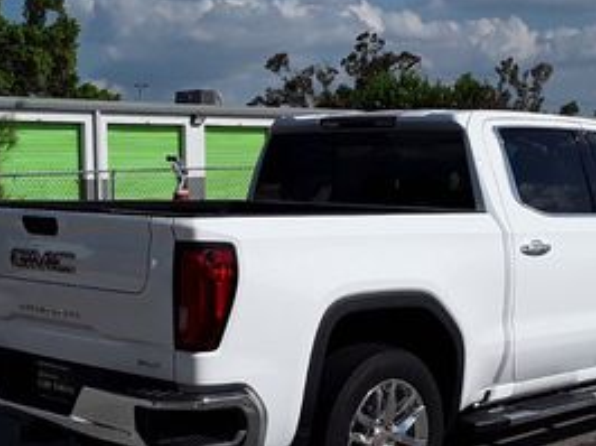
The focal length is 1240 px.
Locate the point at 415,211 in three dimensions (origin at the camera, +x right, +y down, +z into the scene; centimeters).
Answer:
(59, -6, 624)

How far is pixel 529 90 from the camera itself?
70588mm

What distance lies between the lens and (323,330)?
5.28 m

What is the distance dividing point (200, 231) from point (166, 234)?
17 cm

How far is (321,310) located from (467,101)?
42660mm

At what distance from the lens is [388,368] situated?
5580 millimetres

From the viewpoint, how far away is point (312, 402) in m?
5.30

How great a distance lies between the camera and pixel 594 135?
7.20m

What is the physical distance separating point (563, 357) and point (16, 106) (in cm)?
2498

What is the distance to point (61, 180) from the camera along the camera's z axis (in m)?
30.4

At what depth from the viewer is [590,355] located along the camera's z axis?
268 inches

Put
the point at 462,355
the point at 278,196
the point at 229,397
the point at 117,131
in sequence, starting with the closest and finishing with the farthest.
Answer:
the point at 229,397
the point at 462,355
the point at 278,196
the point at 117,131

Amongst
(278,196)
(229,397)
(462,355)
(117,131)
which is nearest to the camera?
(229,397)

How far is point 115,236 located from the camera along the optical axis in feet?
17.1

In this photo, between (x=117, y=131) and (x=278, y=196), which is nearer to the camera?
(x=278, y=196)

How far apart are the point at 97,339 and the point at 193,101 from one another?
31751 millimetres

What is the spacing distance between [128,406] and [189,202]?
2253 mm

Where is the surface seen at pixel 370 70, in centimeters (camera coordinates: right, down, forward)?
(396, -822, 6731)

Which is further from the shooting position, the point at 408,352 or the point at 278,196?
the point at 278,196

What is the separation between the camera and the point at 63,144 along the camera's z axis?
3208 cm

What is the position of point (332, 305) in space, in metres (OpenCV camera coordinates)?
(0.15, 0.36, 5.31)

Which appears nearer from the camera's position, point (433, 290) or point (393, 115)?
point (433, 290)

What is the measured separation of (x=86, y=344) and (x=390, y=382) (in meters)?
1.38
